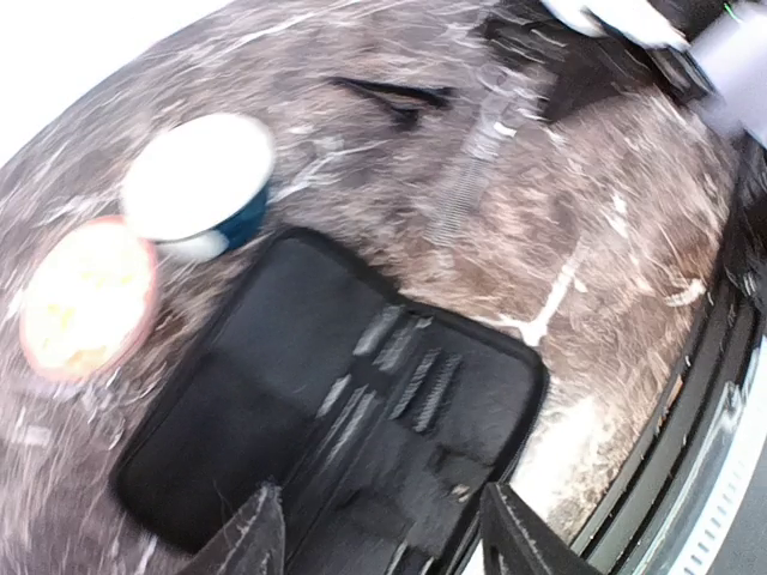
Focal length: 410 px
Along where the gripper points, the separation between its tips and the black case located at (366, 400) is fourteen centimetres.
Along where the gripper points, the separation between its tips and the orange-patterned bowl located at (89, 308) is fourteen centimetres.
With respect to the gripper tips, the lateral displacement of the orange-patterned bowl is nineteen centimetres left.
